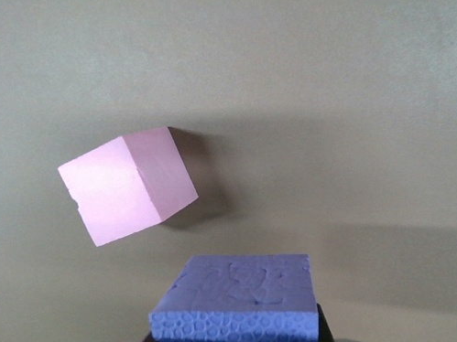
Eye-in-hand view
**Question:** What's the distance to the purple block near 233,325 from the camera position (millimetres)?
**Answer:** 116 millimetres.

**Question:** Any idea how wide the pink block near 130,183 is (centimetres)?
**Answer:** 8.2 centimetres.

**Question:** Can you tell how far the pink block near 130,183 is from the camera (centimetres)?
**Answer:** 23.2 centimetres.

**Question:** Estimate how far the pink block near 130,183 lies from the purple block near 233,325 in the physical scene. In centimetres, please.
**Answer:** 14.9 centimetres.

